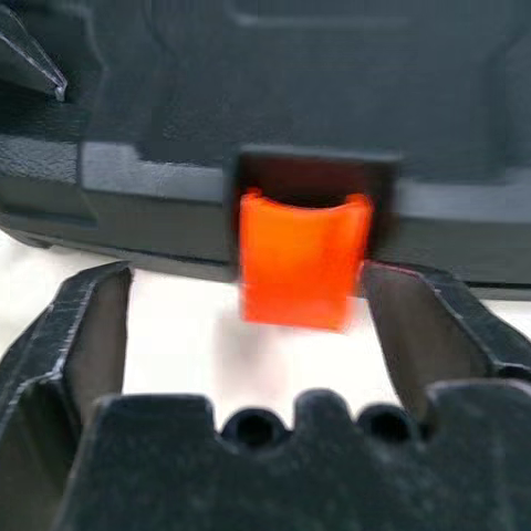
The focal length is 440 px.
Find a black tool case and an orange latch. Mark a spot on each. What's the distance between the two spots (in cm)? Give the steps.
Black tool case: pixel (107, 126), depth ≈ 11.4 cm
Orange latch: pixel (302, 254), depth ≈ 10.9 cm
Offset across the image ≈ 6.0 cm
Depth offset = 11.4 - 10.9 = 0.5 cm
Straight-line distance = √(offset across the image² + depth offset²) = √(6.0² + 0.5²) = 6.0 cm
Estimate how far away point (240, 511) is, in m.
0.047
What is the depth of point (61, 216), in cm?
13.3
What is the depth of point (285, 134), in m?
0.106
